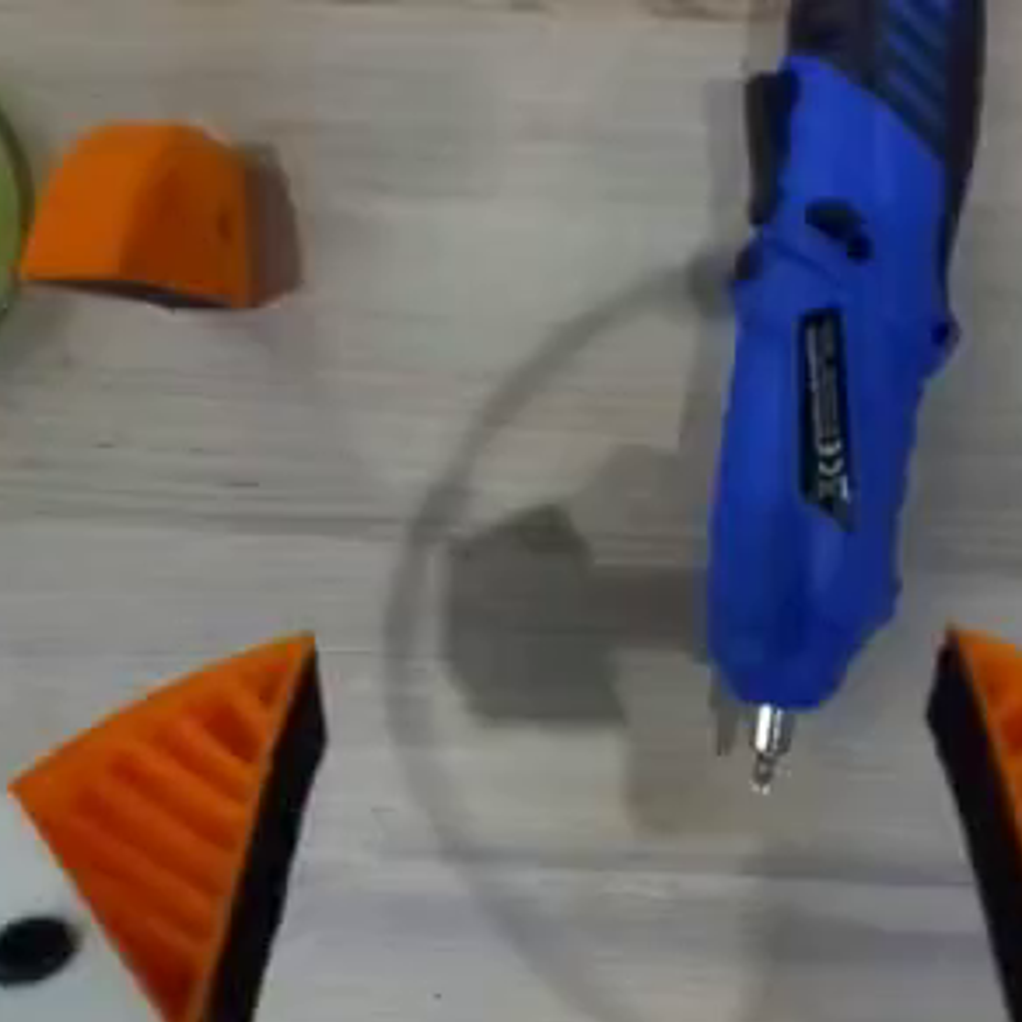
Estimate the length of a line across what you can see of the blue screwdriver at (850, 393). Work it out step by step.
Physical span ≈ 4.3 cm
Endpoints: (732, 384), (917, 399)
Apparent span = sqrt((917 - 732)^2 + (399 - 384)^2) = 186 px
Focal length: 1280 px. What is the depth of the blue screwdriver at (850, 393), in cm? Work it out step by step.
Distance from the camera = focal length * physical span / apparent span = 1280 * 4.3 / 186 = 29.6 cm
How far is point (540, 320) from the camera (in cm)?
33.6
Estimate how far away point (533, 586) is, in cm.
34.8
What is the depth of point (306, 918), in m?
0.366
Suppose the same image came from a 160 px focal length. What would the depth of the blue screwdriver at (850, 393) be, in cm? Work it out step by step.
Distance from the camera = focal length * physical span / apparent span = 160 * 4.3 / 186 = 3.7 cm
